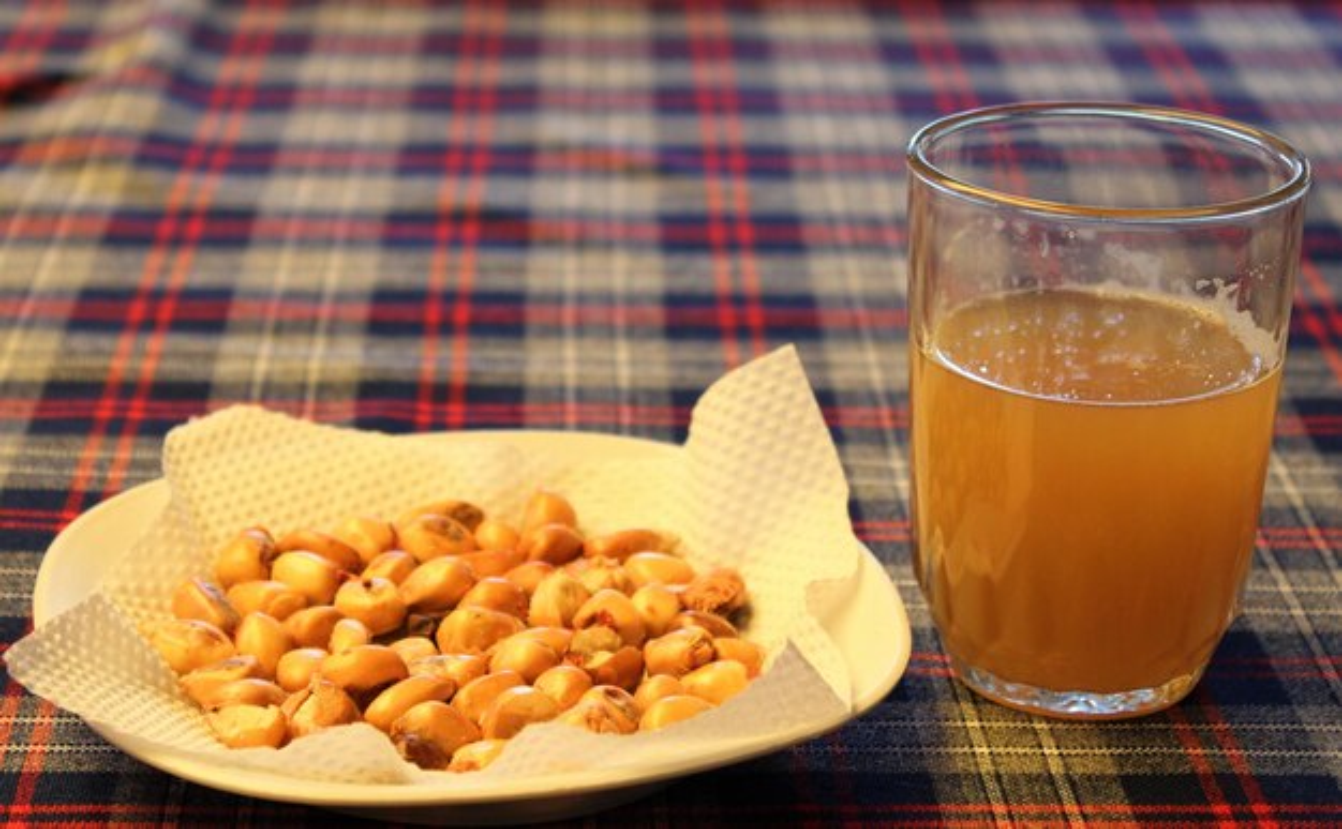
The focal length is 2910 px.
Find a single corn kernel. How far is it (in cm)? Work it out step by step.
Location: (406, 699)
Opposite edges: (365, 716), (449, 680)
Size in pixels = √((449 - 365)² + (716 - 680)²) = 91 px
Real size ≈ 1.6 cm
Distance from the camera = focal length × real size / size in pixels = 2910 × 1.6 / 91 = 51.2 cm
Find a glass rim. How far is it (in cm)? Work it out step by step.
Location: (1120, 114)
Opposite edges: (910, 148), (1308, 170)
Size in pixels = √((1308 - 910)² + (170 - 148)²) = 399 px
Real size ≈ 7.3 cm
Distance from the camera = focal length × real size / size in pixels = 2910 × 7.3 / 399 = 53.2 cm
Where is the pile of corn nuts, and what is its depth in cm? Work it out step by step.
Location: (453, 630)
Opposite edges: (148, 639), (762, 647)
Size in pixels = √((762 - 148)² + (647 - 639)²) = 614 px
Real size ≈ 11.1 cm
Distance from the camera = focal length × real size / size in pixels = 2910 × 11.1 / 614 = 52.6 cm
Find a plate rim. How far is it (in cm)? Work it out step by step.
Location: (476, 795)
Opposite edges: (33, 615), (888, 686)
Size in pixels = √((888 - 33)² + (686 - 615)²) = 858 px
Real size ≈ 14.0 cm
Distance from the camera = focal length × real size / size in pixels = 2910 × 14.0 / 858 = 47.5 cm
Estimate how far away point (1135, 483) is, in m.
0.52
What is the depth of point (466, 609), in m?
0.53
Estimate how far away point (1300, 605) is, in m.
0.59
